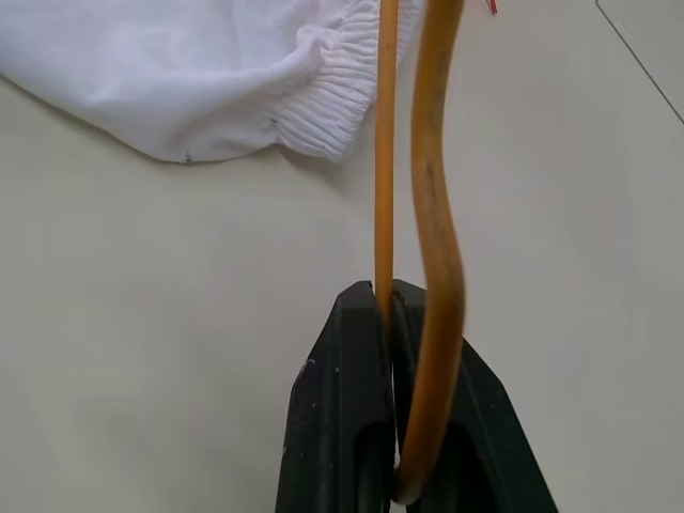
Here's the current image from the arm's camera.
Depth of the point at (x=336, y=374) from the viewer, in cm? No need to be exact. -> 6 cm
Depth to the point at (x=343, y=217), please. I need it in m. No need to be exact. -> 0.16 m
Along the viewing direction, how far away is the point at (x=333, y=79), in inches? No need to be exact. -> 6 in
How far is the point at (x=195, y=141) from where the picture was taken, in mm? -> 139 mm
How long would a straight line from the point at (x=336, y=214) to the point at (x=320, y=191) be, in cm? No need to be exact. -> 1 cm
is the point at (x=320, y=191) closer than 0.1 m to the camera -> No
